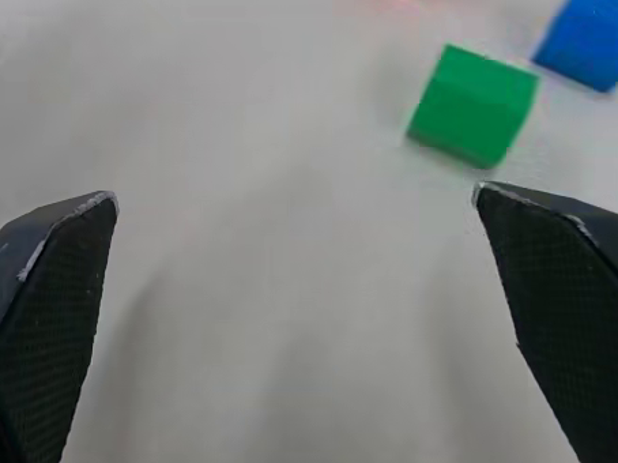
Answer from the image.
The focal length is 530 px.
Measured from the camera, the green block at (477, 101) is 16.1 centimeters away.
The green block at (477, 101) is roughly 3.0 centimeters across.
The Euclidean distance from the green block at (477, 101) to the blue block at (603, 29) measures 7.0 centimeters.
